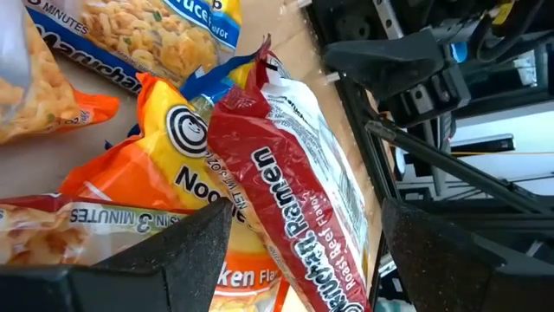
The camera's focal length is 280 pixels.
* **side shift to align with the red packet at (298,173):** 0.1 inches to the left
